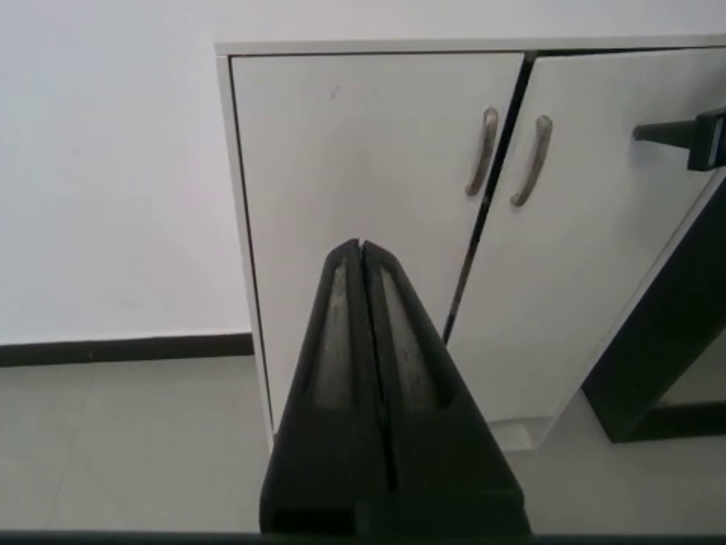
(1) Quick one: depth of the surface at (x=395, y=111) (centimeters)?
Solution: The surface at (x=395, y=111) has a depth from the camera of 41.6 centimeters.
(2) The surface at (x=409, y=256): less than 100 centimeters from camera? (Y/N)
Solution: Y
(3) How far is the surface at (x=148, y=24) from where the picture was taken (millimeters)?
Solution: Looking through the camera, the surface at (x=148, y=24) is about 586 millimeters away.
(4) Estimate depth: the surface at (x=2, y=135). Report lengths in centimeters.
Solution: The distance between the lens and the surface at (x=2, y=135) is 64.6 centimeters.
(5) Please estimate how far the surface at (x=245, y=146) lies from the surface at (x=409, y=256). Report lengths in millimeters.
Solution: The 3D distance between the surface at (x=245, y=146) and the surface at (x=409, y=256) comes to 215 millimeters.
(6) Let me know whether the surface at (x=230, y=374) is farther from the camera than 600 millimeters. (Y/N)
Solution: Y
